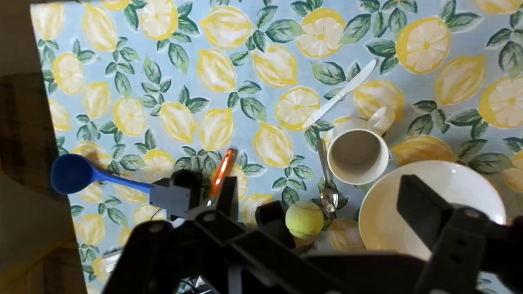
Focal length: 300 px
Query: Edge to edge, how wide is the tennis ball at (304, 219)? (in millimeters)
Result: ~65 millimeters
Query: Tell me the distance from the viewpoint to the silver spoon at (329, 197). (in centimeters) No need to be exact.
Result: ~52 centimeters
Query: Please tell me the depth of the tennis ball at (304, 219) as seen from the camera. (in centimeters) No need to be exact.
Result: ~50 centimeters
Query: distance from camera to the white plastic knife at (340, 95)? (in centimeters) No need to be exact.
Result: ~49 centimeters
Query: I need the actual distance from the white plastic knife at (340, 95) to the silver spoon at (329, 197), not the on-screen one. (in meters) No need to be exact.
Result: ~0.18 meters
